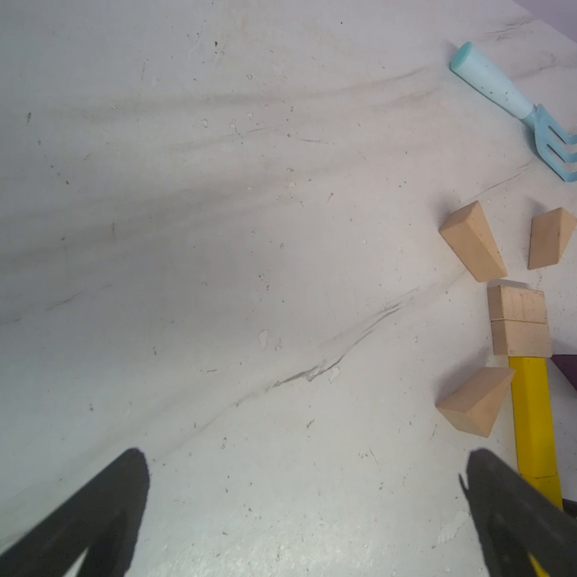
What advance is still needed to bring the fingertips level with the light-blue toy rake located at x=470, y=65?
12.6 in
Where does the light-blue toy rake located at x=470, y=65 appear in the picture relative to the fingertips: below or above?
above
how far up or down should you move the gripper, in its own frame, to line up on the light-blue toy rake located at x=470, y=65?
4.9 in up
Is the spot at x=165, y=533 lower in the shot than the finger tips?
yes
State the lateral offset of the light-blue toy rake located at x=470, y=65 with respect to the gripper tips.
6.3 in right
